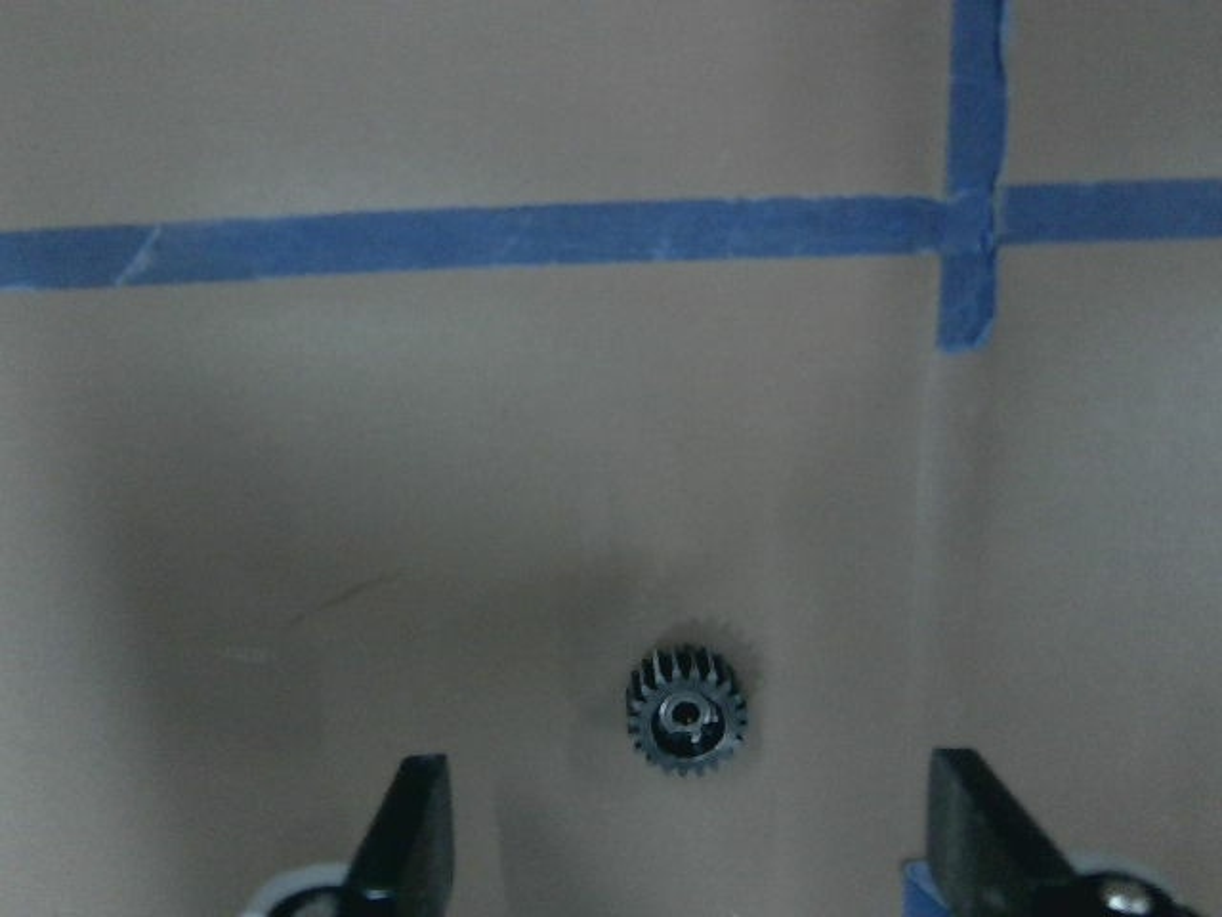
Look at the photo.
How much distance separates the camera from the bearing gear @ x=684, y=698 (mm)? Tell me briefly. From the lens, the bearing gear @ x=684, y=698 is about 163 mm away.
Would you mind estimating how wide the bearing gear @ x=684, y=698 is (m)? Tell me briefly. The bearing gear @ x=684, y=698 measures 0.022 m across.
